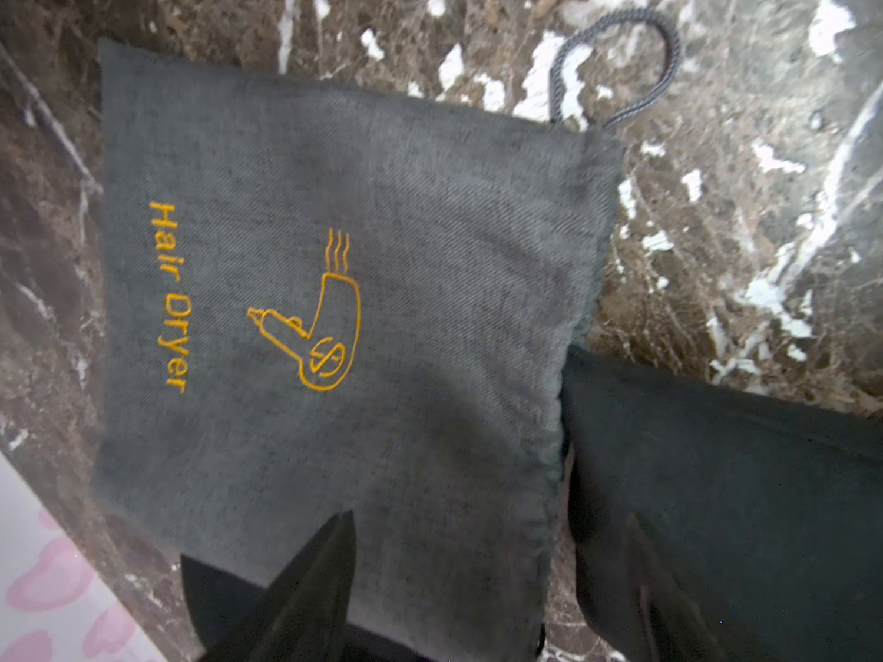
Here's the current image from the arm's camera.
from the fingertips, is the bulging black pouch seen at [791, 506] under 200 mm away yes
